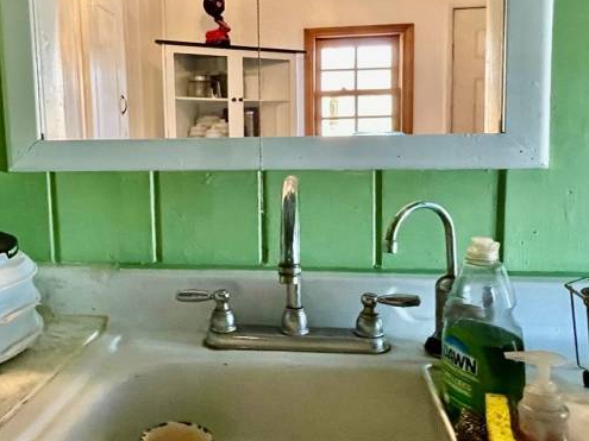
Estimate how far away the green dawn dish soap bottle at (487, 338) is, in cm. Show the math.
Edges: (483, 236), (481, 417)
Physical span ≈ 19.8 cm
Span in pixels = √((483 − 481)² + (417 − 236)²) = 181 px
Focal length ≈ 510 px
Depth = focal length × physical span / span in pixels = 510 × 19.8 / 181 = 55.8 cm
